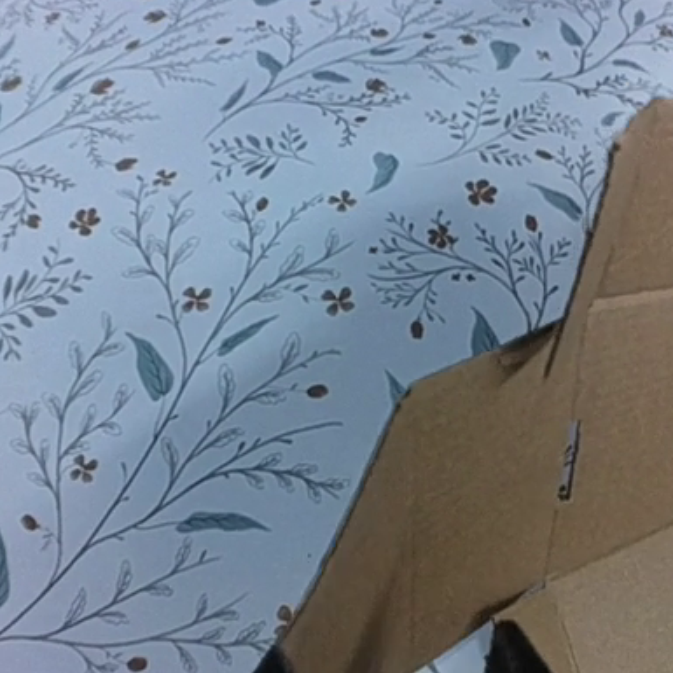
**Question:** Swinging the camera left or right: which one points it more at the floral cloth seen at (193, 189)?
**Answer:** left

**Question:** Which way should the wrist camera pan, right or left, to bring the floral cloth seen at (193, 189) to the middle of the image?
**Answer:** left

